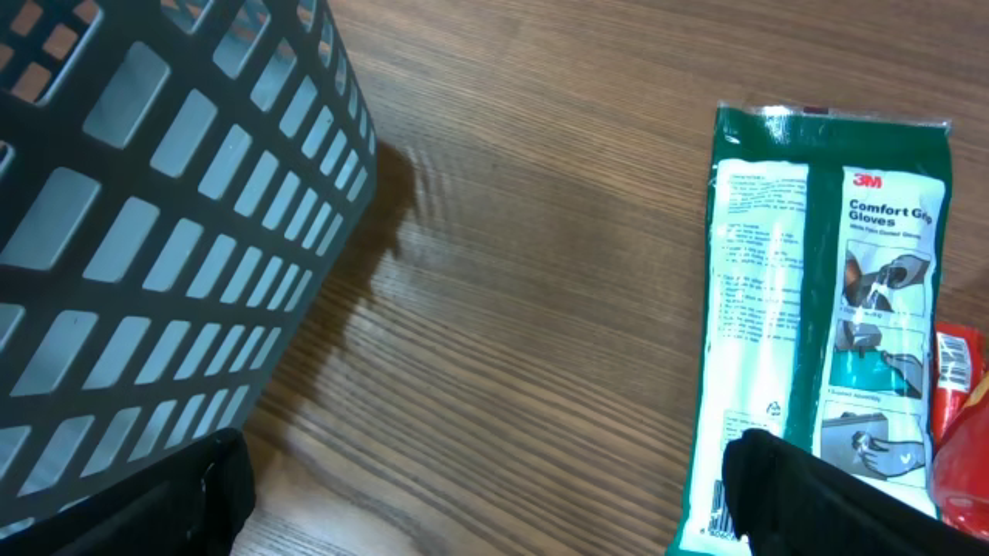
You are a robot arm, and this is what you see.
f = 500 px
would 50 centimetres of forward travel leave the gripper short of the package @ (829, 186)
No
For alignment with the package @ (829, 186), what lateral step should the arm take? (Unit: centimetres)
20.3 centimetres right
From the wrist camera view, how far is the barcode @ (952, 349) from the fingertips? (Unit: centimetres)
32.9 centimetres
